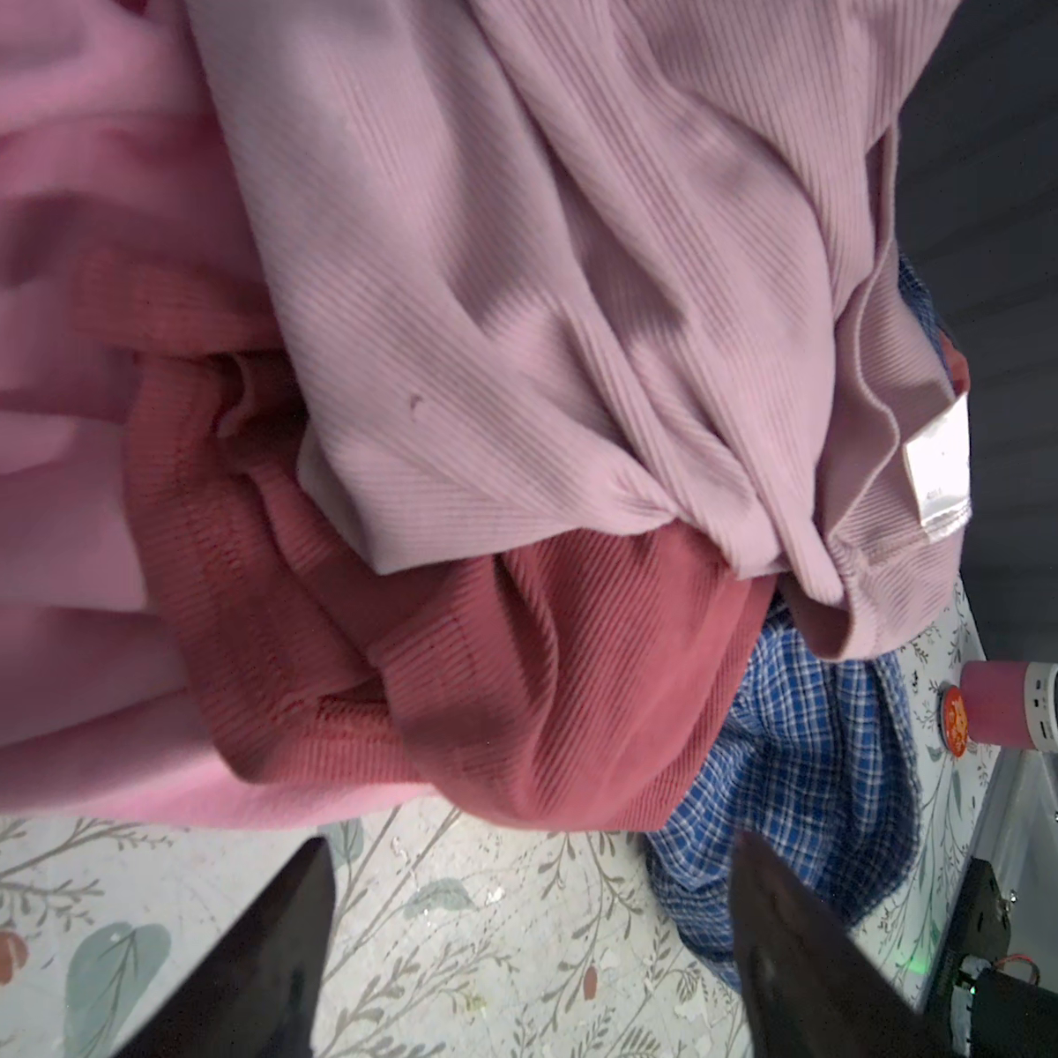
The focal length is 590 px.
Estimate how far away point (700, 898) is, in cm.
22.0
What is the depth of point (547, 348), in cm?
10.8
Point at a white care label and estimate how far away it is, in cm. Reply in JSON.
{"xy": [938, 450], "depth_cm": 18.9}
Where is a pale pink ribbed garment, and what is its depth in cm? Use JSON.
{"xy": [568, 200], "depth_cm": 11.6}
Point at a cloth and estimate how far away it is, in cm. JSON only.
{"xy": [532, 677], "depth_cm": 12.3}
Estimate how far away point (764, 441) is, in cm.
13.6
